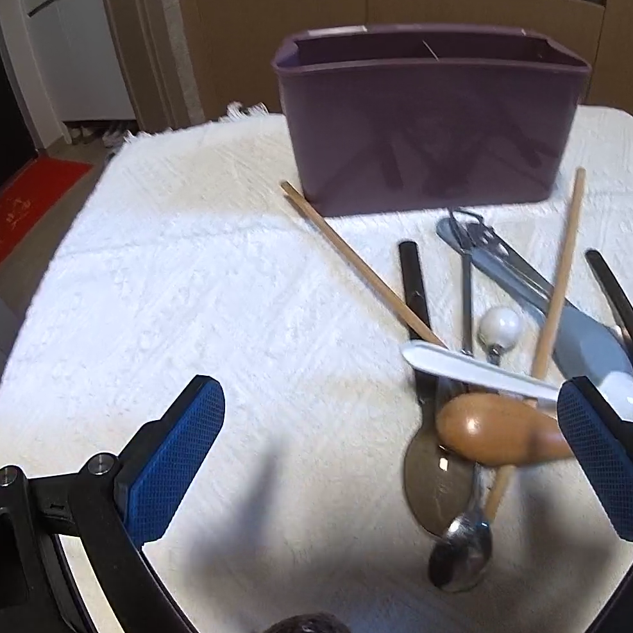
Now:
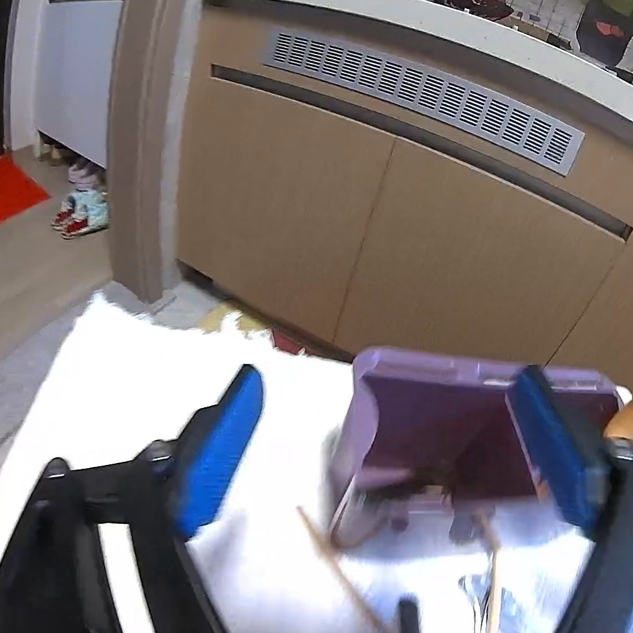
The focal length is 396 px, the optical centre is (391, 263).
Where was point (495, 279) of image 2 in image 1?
hidden
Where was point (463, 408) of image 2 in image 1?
[390, 57]
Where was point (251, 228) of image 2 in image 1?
[272, 101]
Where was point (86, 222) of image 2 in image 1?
hidden
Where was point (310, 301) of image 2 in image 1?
hidden
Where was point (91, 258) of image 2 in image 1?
hidden
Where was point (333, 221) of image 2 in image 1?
hidden
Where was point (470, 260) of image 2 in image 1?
hidden
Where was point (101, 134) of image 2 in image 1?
[121, 93]
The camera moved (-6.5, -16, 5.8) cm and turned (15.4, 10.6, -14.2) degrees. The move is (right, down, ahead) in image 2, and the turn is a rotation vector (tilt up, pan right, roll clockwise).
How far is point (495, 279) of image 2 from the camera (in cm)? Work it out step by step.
Match in image 1: hidden, so can't triangulate
Depth ≈ 71.1 cm
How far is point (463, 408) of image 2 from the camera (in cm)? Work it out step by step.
Match in image 1: (390, 57)
Lens distortion: too large to triangulate
Depth ≈ 21.9 cm
